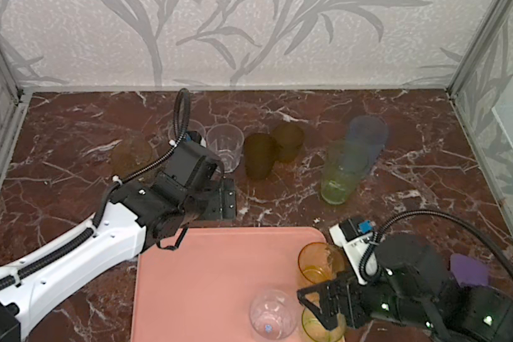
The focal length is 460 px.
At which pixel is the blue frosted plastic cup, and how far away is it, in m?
(366, 137), 1.007 m
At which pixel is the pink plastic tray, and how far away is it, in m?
(190, 311), 0.856 m
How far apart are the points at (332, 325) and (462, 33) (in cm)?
85.3
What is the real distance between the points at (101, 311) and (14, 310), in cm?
46.9
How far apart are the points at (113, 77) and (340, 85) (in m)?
0.62
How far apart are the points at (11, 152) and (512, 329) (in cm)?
104.4
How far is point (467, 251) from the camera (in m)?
0.96
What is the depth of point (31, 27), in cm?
112.6
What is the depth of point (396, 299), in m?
0.61
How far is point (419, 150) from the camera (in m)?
1.12
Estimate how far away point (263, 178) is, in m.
1.06
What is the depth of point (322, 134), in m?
1.15
